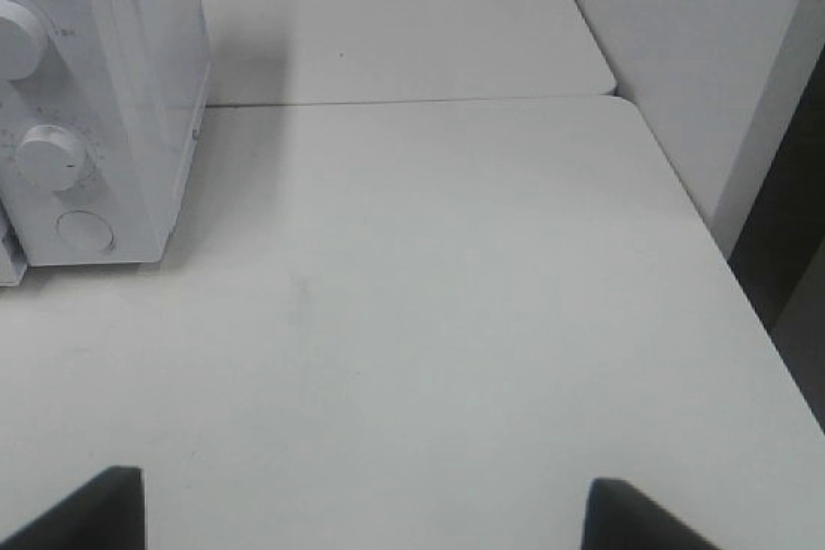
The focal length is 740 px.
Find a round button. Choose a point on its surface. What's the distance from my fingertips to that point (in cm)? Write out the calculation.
Where the fingertips would meet: pixel (373, 523), depth ≈ 12.0 cm
Round button: pixel (81, 230), depth ≈ 50.0 cm
Ahead = object depth − fingertip depth = 50.0 − 12.0 = 38.0 cm
Right of the fingertips ≈ -19.4 cm
Down from the fingertips ≈ -9.8 cm
Distance = √(ahead² + right² + down²) = √(38.0² + (-19.4)² + (-9.8)²) = 43.8 cm
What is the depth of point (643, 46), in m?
0.672
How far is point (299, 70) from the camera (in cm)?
73.8
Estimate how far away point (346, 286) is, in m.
0.521
